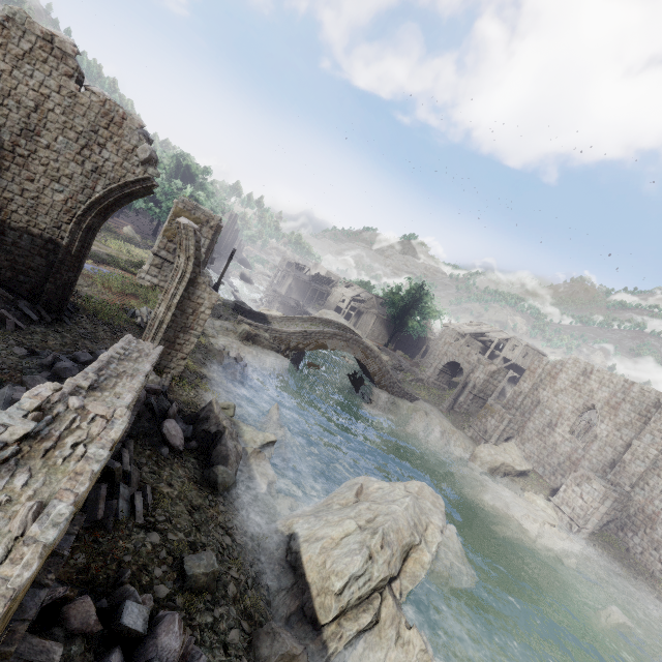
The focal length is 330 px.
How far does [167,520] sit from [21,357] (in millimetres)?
5812

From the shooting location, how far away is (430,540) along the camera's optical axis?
379 inches

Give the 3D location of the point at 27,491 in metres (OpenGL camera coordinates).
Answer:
(-2.04, -1.08, -2.22)

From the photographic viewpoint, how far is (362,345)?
29.8 m

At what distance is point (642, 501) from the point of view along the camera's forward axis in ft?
68.3

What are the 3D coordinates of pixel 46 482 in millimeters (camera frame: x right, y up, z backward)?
(-2018, -1073, -2344)

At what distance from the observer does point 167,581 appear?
19.0 feet

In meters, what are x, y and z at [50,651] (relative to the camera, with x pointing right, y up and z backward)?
(-2.90, -3.30, -3.41)

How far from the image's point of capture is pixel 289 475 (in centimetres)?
1373

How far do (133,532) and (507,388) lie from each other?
51314mm

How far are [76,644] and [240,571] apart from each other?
13.0 feet

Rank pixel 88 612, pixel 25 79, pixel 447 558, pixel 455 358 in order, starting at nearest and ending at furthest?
pixel 88 612 → pixel 25 79 → pixel 447 558 → pixel 455 358

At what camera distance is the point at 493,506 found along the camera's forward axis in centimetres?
2038

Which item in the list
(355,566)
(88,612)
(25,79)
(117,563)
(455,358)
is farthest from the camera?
(455,358)

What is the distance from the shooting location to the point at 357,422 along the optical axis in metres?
25.0

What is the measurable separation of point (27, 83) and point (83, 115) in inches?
51.7

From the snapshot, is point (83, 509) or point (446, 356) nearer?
point (83, 509)

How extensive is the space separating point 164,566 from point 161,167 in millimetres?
52416

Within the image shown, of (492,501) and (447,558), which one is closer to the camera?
(447,558)

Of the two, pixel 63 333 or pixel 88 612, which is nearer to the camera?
pixel 88 612

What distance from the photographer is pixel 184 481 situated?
8492 millimetres

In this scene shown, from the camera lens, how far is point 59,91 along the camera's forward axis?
920cm

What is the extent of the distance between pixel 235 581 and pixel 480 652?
9.58 m
